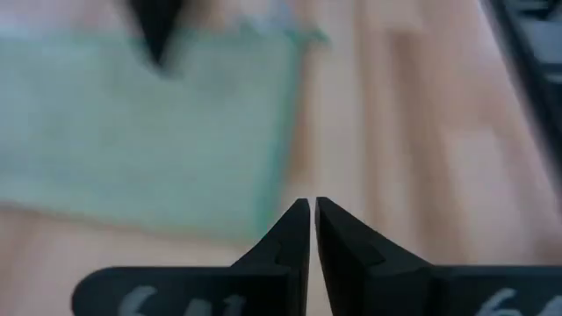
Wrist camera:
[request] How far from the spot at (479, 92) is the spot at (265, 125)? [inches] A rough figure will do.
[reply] My estimate is 6 in.
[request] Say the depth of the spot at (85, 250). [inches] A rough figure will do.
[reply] Somewhere near 7 in.
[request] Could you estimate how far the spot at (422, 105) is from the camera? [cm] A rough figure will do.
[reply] Roughly 19 cm.
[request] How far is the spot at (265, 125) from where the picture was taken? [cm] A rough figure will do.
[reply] About 20 cm.
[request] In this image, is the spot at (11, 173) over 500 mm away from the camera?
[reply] No
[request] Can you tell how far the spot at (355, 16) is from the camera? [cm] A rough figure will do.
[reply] Roughly 24 cm from the viewpoint.
